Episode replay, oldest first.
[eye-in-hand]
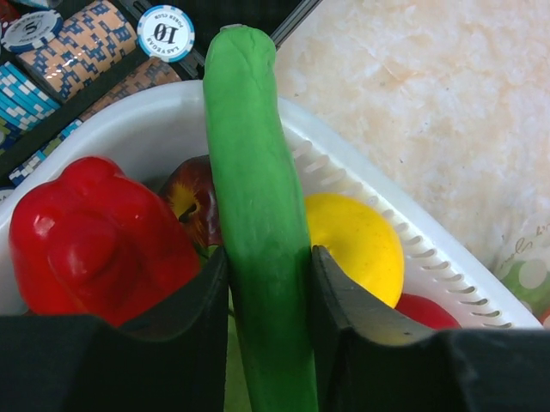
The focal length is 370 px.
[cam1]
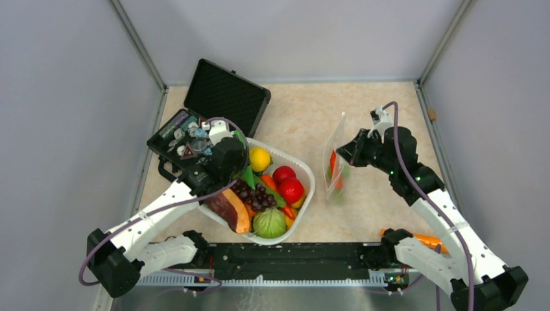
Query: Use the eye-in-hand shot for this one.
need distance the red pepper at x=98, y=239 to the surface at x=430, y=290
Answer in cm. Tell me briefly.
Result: approx 19.5 centimeters
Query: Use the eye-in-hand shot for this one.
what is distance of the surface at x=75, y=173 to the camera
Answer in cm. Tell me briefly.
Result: It's about 13.7 centimeters away.
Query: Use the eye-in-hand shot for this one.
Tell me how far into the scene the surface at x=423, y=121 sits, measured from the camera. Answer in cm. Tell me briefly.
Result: Its depth is about 40.3 centimeters.
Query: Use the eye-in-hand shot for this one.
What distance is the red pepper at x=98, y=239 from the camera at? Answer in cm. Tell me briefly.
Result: About 12.9 centimeters from the camera.
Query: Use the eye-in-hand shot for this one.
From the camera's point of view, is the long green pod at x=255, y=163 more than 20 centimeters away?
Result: No.
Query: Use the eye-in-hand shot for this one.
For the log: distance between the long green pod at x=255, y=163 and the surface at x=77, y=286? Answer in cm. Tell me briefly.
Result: ~7.5 centimeters
